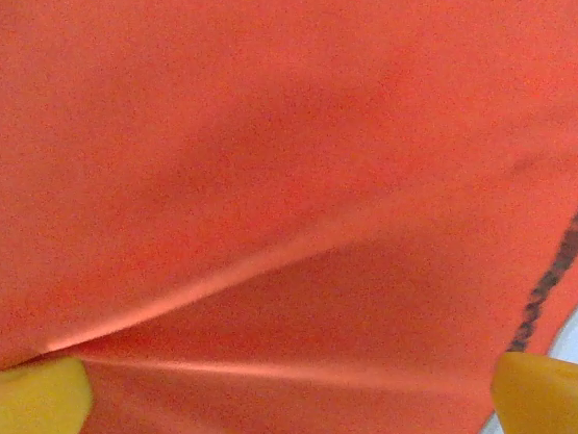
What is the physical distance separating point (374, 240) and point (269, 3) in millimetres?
58

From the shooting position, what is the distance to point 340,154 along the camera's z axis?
0.307 ft

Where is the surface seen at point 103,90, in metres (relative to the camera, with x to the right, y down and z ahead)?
(-0.037, -0.026, 0.082)

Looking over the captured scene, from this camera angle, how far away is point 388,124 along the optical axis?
0.309ft

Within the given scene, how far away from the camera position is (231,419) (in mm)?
102

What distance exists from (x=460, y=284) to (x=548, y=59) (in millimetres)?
59

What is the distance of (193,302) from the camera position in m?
0.094

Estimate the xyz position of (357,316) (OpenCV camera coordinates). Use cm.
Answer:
(1.7, 2.5, 10.3)

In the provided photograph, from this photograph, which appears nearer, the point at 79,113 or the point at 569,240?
the point at 79,113

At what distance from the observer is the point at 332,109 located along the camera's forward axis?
0.299 ft

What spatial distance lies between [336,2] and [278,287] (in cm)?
6.4

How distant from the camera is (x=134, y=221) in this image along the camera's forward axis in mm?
88

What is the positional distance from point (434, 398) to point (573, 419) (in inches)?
1.88

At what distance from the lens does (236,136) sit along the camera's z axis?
8.8cm

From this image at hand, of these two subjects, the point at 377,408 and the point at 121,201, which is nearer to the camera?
the point at 121,201

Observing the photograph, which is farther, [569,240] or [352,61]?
[569,240]

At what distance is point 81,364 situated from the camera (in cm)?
9.1

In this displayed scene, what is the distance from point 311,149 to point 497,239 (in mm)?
55

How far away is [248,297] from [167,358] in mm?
24

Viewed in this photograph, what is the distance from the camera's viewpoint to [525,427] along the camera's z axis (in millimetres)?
82

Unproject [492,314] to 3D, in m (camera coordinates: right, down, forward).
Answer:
(0.055, 0.027, 0.111)
